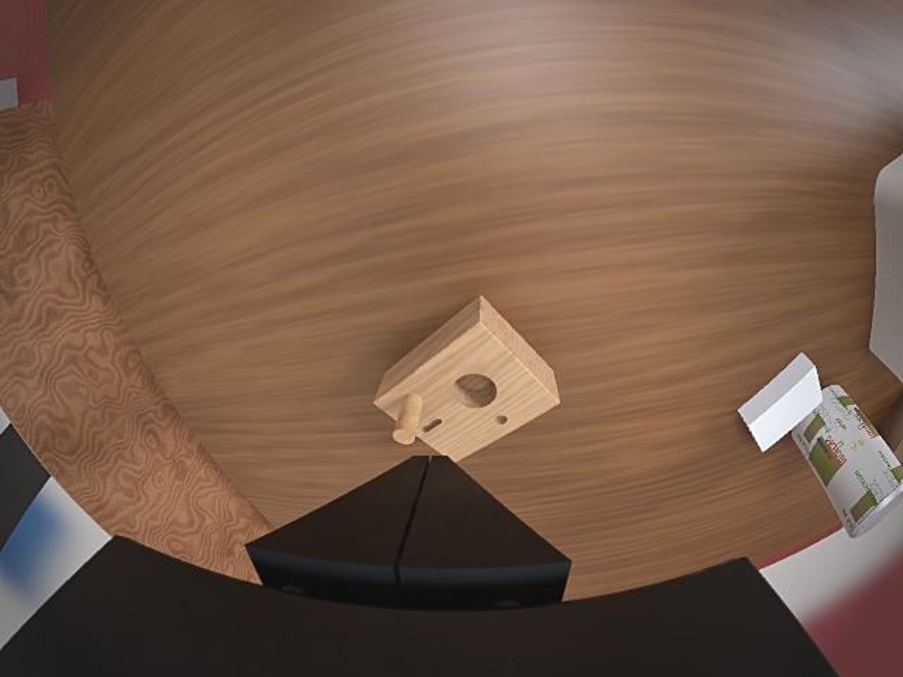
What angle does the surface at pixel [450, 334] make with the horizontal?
89°.
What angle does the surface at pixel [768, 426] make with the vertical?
90°.
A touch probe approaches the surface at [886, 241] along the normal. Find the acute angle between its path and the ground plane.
0°.
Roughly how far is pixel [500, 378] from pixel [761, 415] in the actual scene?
20 cm.
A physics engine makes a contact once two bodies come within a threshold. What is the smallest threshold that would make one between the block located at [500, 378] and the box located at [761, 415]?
16 cm.
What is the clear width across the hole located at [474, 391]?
2 cm.
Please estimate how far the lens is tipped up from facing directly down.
32°.
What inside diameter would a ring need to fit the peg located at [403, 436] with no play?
1 cm.
